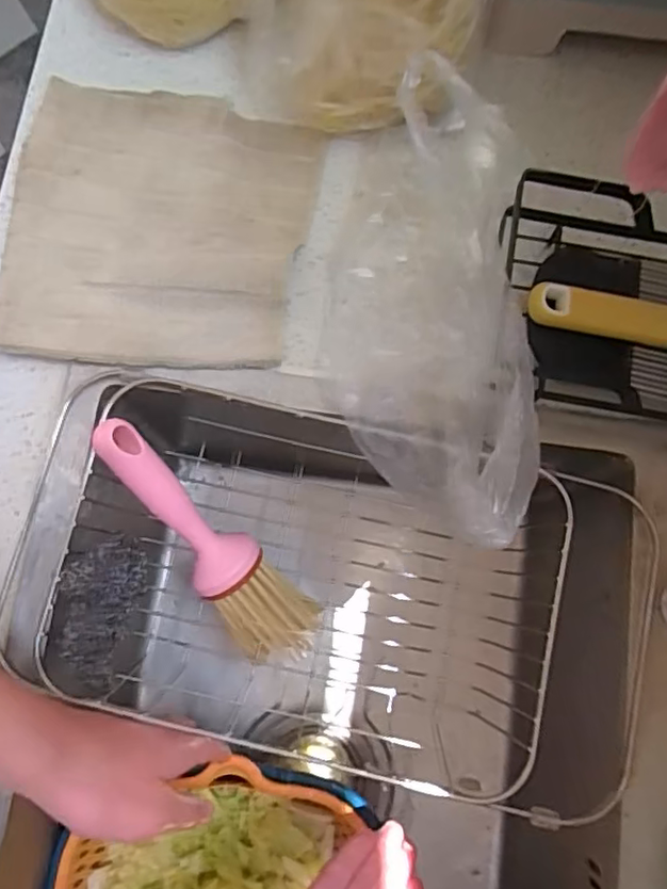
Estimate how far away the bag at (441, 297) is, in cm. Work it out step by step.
Edges: (428, 50), (470, 541)
Actual size: about 30.8 cm
Size in pixels = sqrt((470 - 428)^2 + (541 - 50)^2) = 493 px
Focal length: about 650 px
Depth = focal length * actual size / size in pixels = 650 * 30.8 / 493 = 40.6 cm
